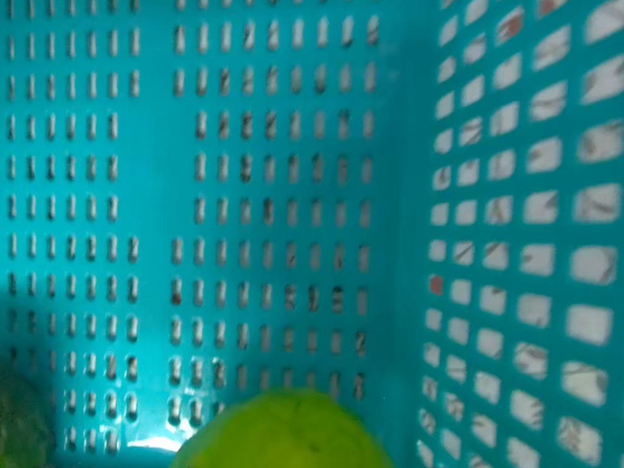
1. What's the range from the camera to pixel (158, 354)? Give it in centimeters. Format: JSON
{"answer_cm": 15.8}
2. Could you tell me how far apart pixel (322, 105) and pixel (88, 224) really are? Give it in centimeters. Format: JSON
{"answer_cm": 10.3}
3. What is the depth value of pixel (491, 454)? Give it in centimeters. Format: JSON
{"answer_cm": 11.3}
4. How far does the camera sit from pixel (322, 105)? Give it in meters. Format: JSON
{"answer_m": 0.158}
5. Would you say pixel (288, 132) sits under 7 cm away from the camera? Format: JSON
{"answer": false}
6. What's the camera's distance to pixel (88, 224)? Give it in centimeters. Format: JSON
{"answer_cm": 15.7}
